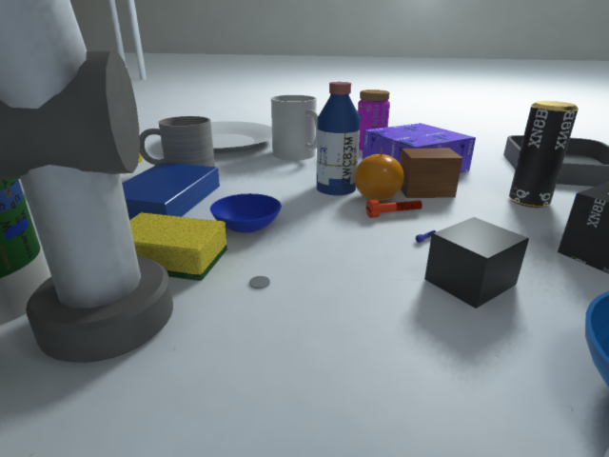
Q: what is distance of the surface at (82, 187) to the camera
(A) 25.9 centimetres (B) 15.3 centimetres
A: A
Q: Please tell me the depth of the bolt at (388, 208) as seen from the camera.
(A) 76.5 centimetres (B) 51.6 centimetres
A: B
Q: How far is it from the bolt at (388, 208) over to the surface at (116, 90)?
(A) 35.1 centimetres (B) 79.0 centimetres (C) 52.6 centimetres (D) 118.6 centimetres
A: A
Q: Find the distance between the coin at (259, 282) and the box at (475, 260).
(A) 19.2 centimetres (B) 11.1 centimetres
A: A
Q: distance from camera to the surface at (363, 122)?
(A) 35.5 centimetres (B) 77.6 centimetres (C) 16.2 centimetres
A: B
